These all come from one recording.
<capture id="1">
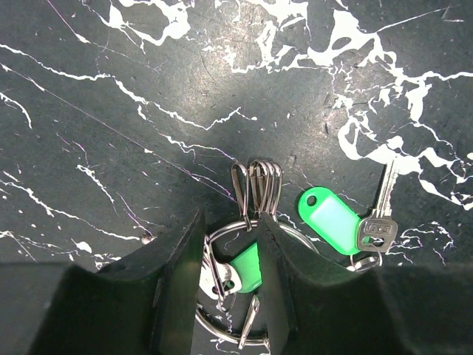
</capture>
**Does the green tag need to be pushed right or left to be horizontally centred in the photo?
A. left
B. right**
A

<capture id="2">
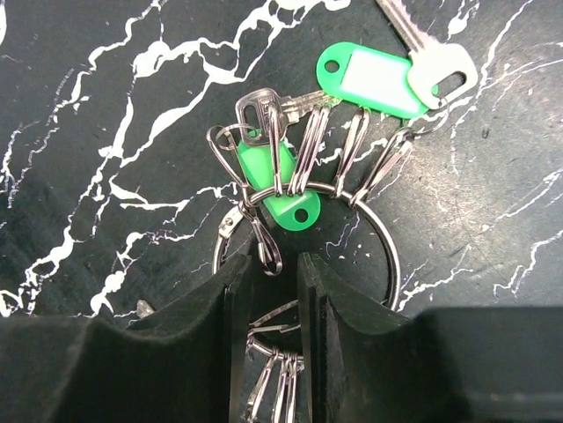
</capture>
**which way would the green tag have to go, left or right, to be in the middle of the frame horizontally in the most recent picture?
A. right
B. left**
B

